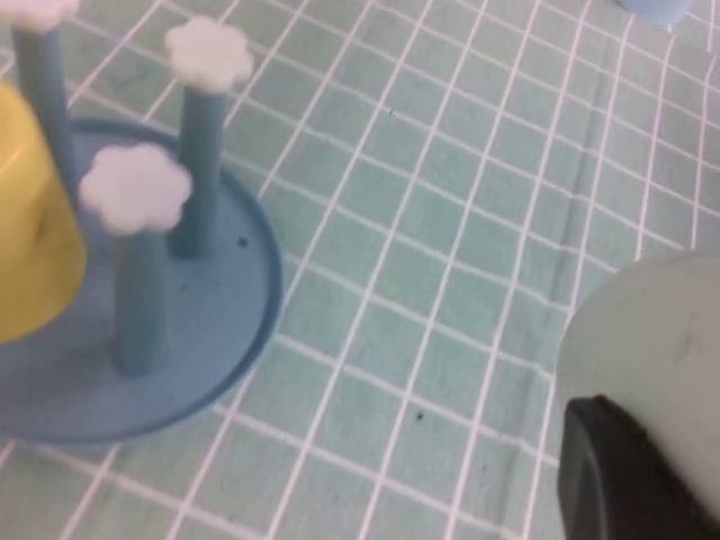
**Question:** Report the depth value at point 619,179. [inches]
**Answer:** Point 619,179 appears at a camera distance of 18.6 inches.

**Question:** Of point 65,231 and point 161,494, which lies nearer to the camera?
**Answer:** Between point 65,231 and point 161,494, the one closer to the camera is point 65,231.

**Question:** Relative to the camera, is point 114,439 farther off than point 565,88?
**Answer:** no

